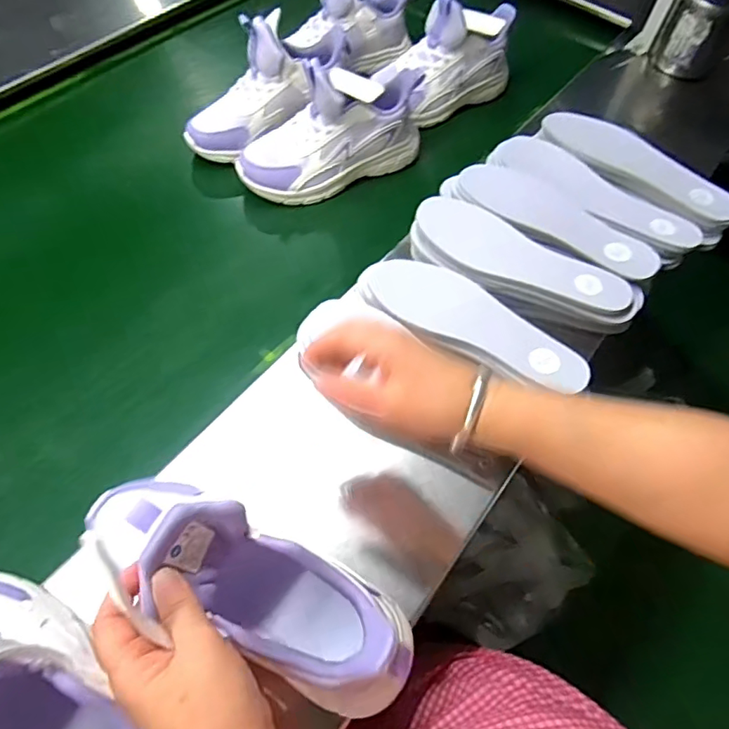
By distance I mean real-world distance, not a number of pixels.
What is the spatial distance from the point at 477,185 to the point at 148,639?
0.516m

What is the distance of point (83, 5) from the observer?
2.676ft

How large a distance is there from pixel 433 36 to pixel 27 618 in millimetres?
766

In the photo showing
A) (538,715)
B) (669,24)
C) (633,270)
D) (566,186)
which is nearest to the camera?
(538,715)

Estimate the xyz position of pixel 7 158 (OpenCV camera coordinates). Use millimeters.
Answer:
(-495, -286, 739)

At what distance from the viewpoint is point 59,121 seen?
777 millimetres

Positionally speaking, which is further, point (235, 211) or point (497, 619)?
point (497, 619)

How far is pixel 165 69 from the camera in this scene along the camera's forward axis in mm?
856

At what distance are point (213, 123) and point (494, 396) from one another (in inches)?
21.18

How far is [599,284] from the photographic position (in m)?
0.513

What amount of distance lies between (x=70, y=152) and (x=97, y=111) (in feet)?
0.250

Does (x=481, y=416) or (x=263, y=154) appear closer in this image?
(x=481, y=416)

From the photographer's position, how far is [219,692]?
25.2 centimetres

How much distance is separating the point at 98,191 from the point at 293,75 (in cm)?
29.1

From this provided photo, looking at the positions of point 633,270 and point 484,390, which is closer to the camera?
point 484,390

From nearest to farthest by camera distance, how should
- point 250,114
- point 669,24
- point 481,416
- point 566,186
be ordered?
point 481,416 < point 566,186 < point 250,114 < point 669,24

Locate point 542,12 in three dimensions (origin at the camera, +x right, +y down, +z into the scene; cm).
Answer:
(33.9, -67.1, 101.5)

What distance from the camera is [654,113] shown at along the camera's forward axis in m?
0.864

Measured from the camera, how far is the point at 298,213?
659 mm

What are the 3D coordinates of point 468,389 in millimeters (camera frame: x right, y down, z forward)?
(61, 15, 313)

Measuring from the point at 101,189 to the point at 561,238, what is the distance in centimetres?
57.0

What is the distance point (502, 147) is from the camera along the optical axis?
65.4 cm

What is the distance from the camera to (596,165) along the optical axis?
2.085ft
